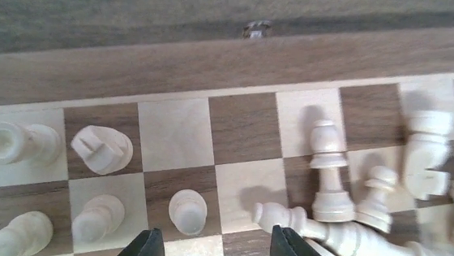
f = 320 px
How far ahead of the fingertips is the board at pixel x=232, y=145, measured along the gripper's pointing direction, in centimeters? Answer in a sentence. In the gripper's forward direction, the gap from the tips to the board at pixel x=232, y=145 measures 5.3 cm.
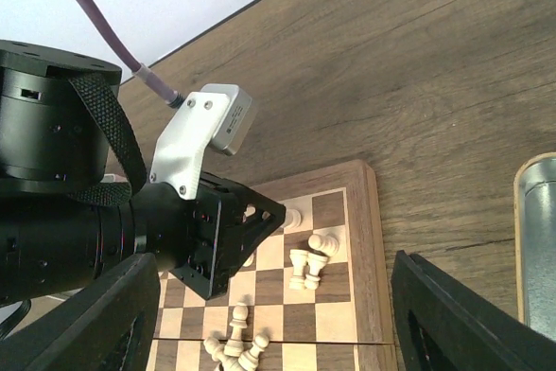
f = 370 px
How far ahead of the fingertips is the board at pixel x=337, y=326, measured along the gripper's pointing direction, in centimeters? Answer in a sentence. In the gripper's forward direction, the gap from the tips to the board at pixel x=337, y=326 measures 12.2 cm.
